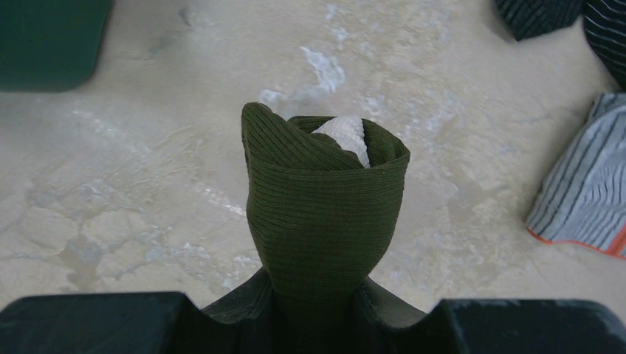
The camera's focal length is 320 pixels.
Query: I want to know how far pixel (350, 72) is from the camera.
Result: Pixel (350, 72) sits about 20.3 cm away.
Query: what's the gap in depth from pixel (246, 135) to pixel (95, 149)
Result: It's 10.6 cm deeper.
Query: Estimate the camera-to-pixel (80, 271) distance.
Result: Looks like 22.2 cm.
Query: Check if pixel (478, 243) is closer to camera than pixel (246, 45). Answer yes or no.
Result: no
